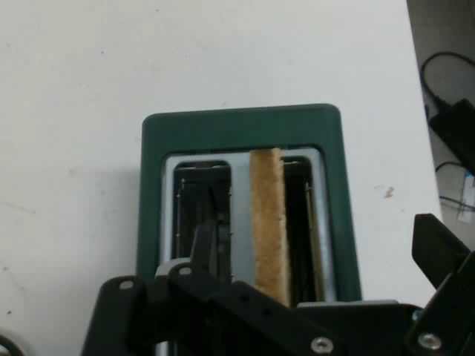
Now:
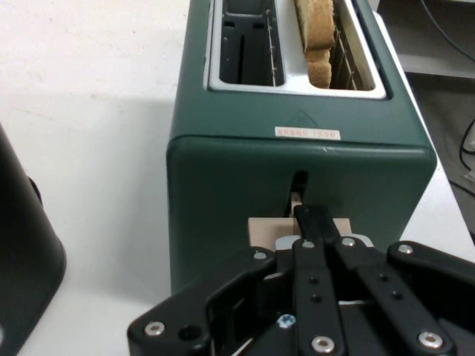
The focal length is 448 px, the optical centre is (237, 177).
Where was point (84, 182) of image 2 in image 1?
[82, 299]
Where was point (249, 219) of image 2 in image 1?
out of view
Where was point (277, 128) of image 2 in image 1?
out of view
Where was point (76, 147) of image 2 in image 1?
[68, 251]
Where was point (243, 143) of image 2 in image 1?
out of view
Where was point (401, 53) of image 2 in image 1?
out of view
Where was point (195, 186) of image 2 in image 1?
out of view
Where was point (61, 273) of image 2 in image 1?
out of view
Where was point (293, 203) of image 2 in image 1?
out of view
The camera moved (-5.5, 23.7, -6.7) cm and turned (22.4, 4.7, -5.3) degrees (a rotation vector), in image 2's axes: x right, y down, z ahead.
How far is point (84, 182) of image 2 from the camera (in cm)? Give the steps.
Same point in image 1: (82, 299)
Lens distortion: small
Corrected for the turn = (82, 299) rotated by (-22.4, -4.7, 5.3) degrees = (-23, 510)
Shift in y = 510 - 182 = 328 px
Pixels from centre = 510 - 177 = 333 px
Depth = (focal length * move down - pixels from centre * move ahead) / shift = (448 * 23.7 - 333 * (-6.7)) / 328 = (10617.6 - (-2231.1)) / 328 = 12848.7 / 328 = 39.2 cm
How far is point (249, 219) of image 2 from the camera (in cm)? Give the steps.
Same point in image 1: out of view, so can't triangulate
Depth ~ 21.0 cm
